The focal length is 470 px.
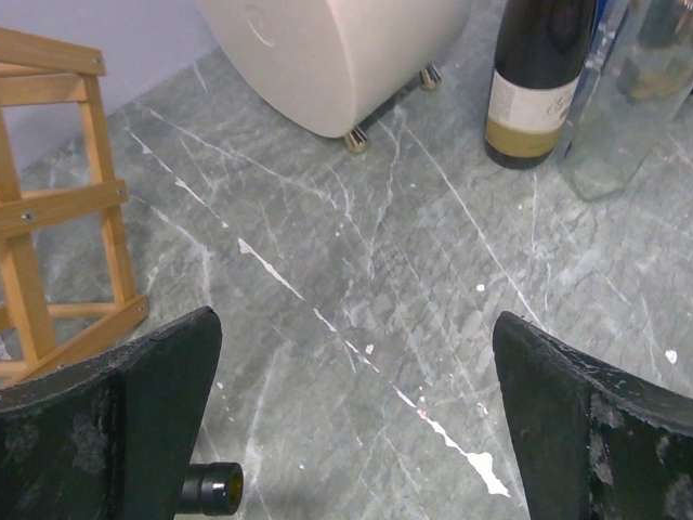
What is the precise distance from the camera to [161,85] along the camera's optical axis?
61.1 cm

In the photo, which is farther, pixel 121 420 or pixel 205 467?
pixel 205 467

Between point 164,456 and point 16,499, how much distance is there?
46 mm

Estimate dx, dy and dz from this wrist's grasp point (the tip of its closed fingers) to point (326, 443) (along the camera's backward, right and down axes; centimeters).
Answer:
(-21.3, -1.8, 12.4)

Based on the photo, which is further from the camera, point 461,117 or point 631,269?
point 461,117

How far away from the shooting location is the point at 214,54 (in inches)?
24.82

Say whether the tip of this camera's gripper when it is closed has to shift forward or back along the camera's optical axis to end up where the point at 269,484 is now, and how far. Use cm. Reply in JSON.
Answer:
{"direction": "forward", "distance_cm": 20.4}

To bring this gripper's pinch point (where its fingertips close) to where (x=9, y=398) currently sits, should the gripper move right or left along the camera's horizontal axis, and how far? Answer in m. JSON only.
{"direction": "left", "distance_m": 0.059}

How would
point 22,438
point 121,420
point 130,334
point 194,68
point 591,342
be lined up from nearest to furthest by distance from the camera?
1. point 22,438
2. point 121,420
3. point 591,342
4. point 130,334
5. point 194,68

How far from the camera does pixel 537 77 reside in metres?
0.373

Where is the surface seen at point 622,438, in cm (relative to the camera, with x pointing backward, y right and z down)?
(-7.2, 4.5, 2.9)

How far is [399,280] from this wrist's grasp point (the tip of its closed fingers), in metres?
0.279

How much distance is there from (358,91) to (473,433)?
0.292m

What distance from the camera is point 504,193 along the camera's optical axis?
45.6 cm

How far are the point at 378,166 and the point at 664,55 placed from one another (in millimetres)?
267

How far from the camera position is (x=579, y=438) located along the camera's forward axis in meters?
0.087

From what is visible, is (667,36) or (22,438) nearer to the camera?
(22,438)

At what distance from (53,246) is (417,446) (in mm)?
416

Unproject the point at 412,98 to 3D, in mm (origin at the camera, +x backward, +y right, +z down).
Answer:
(-541, 77, -189)

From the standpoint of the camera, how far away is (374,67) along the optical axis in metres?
0.391

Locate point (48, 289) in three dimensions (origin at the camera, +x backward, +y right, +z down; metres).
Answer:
(-0.471, -0.291, 0.029)

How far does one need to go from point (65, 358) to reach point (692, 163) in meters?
0.577

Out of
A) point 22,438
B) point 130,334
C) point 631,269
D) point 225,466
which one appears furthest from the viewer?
point 130,334

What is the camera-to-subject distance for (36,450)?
0.226ft

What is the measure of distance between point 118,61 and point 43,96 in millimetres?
224

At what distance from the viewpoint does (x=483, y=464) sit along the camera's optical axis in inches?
13.32

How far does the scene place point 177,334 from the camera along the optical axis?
11.9cm
